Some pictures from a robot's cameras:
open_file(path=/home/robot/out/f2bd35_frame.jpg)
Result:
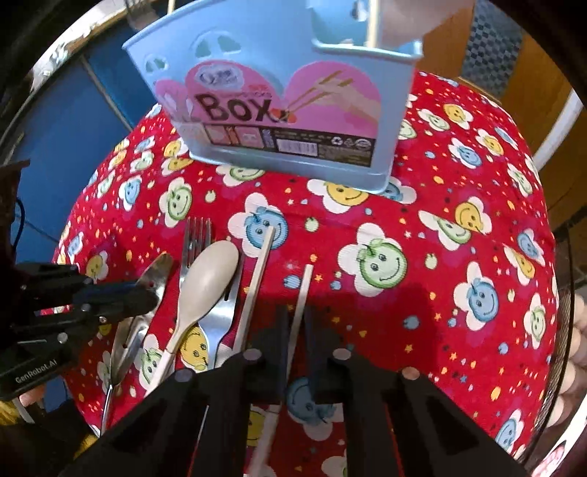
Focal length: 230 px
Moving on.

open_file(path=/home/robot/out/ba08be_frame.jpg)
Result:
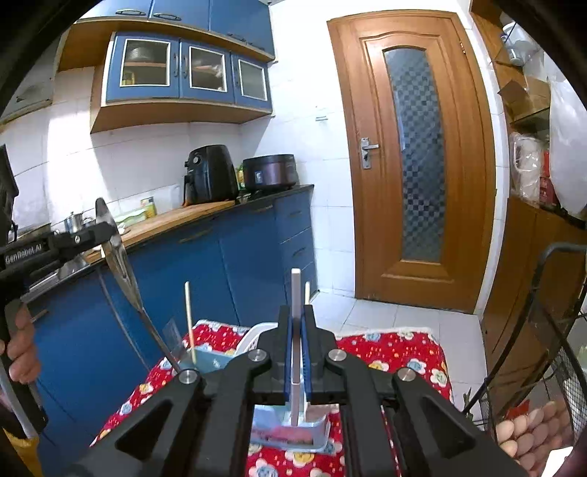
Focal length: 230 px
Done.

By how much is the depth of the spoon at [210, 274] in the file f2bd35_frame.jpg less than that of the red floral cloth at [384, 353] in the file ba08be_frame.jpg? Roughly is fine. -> 10 in
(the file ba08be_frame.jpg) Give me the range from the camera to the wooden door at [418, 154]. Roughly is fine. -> ~40 in
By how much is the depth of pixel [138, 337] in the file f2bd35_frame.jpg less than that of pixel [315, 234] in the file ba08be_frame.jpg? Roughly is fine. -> 56 in
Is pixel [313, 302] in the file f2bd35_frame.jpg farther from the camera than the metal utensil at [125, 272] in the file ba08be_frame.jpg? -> Nope
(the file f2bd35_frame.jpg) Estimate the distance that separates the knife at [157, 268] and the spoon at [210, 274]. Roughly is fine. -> ~2 in
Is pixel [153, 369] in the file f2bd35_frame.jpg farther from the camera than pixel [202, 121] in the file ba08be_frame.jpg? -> Nope
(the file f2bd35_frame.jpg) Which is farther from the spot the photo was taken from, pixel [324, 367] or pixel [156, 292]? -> Pixel [156, 292]
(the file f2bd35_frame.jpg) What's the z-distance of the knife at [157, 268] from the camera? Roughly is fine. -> ~5 in
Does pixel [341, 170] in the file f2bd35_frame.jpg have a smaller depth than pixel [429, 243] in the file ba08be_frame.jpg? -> Yep
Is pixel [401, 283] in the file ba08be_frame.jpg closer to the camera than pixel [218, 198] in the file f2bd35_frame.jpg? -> Nope
